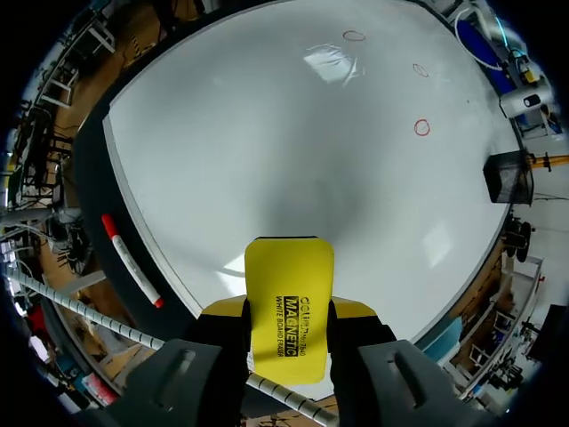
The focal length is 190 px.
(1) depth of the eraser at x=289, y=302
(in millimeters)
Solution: 88
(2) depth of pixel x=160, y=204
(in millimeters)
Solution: 167
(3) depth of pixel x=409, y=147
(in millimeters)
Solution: 175
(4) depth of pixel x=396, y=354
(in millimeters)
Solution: 45
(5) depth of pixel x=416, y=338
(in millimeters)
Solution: 193
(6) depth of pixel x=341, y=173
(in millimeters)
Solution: 174
